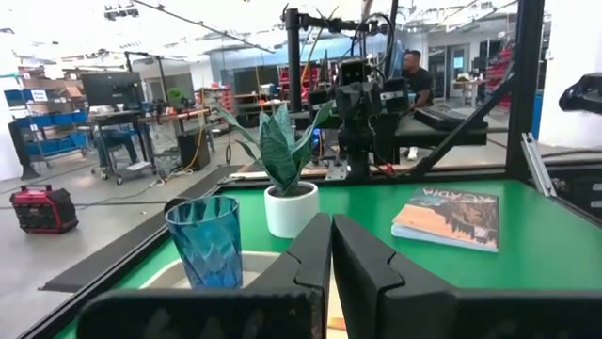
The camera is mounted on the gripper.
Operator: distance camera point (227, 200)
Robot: I'd estimate 436 millimeters.
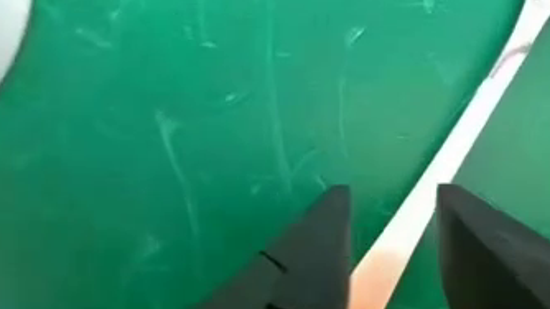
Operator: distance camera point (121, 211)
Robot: I'd estimate 132 millimeters.
